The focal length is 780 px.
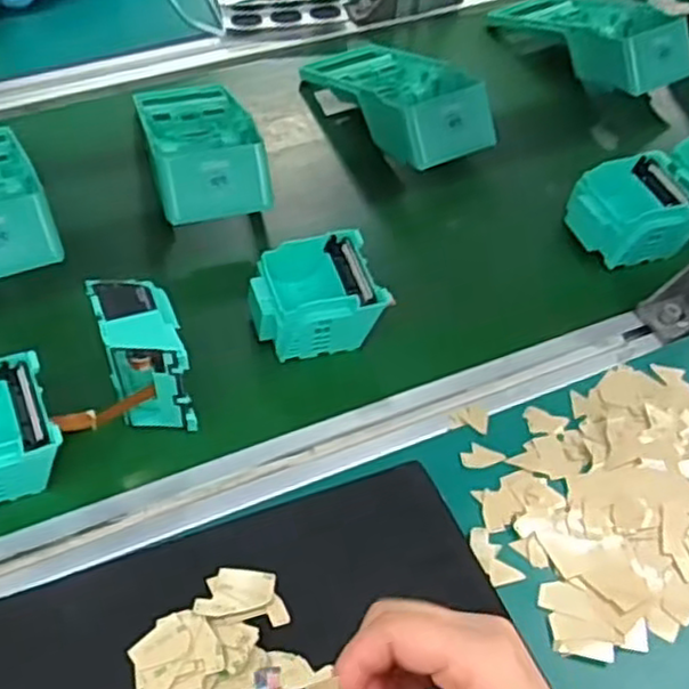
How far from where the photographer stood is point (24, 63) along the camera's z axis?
0.734m

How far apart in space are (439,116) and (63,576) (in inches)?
17.23

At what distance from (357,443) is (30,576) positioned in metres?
0.201

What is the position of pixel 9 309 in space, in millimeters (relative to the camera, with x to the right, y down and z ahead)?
(-229, -21, 524)

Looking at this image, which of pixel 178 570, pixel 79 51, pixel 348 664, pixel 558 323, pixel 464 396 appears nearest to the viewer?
pixel 348 664

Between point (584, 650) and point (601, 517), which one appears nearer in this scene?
point (584, 650)

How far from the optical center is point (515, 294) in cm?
56.3

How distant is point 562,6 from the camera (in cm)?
81.4

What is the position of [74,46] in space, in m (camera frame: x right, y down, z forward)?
(-0.252, -0.269, 0.750)

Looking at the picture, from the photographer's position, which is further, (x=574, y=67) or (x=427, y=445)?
(x=574, y=67)

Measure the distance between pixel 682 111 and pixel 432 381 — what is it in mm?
410

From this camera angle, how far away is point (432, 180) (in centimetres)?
65.4

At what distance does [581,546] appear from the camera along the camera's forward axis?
0.426 metres

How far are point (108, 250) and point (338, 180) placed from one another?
0.675ft

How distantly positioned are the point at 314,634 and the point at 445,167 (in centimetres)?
41.7

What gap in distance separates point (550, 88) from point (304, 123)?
0.236 metres

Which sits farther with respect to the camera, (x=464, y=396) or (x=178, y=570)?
(x=464, y=396)

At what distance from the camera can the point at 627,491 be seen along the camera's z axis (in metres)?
0.451

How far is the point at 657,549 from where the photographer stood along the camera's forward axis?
429 millimetres

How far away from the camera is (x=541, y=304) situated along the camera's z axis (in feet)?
1.824

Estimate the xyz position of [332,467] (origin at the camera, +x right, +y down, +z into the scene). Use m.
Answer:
(-0.008, 0.074, 0.451)

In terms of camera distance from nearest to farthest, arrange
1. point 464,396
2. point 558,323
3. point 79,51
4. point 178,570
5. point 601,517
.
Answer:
point 178,570
point 601,517
point 464,396
point 558,323
point 79,51

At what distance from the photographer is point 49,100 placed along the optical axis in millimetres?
688
